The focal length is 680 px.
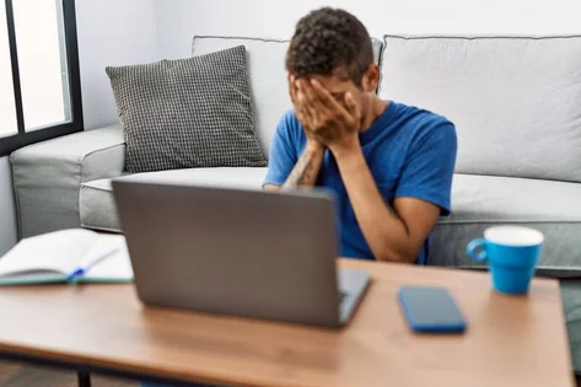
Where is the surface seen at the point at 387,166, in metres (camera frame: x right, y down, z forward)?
(0.19, -0.05, 1.35)

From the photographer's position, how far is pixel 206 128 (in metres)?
2.38

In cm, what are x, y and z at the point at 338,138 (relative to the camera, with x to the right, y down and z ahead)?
(9, -10, 127)

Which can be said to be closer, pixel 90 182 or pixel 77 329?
pixel 77 329

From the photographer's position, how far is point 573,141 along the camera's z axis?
2155mm

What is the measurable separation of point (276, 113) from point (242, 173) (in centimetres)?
36

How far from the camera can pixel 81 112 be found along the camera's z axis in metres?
2.73

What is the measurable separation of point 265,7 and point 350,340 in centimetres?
226

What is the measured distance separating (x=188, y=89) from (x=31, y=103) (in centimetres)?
61

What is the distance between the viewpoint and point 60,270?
1.06m

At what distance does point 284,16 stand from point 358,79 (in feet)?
5.62

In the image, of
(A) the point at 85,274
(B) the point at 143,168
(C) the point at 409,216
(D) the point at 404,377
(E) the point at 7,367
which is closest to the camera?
(D) the point at 404,377

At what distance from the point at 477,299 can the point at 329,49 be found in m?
0.49

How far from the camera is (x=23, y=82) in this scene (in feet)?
8.09

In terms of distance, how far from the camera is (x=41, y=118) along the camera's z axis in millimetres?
2595

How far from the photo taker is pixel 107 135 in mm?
2454

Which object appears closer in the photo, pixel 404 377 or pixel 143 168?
pixel 404 377

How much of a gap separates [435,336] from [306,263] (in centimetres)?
19

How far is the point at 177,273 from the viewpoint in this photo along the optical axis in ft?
3.01

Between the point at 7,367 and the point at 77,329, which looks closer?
the point at 77,329

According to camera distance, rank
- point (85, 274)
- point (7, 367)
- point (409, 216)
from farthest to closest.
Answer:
point (7, 367) → point (409, 216) → point (85, 274)

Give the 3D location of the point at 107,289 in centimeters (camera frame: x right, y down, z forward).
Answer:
(-28, 15, 104)

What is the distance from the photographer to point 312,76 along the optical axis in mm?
1194
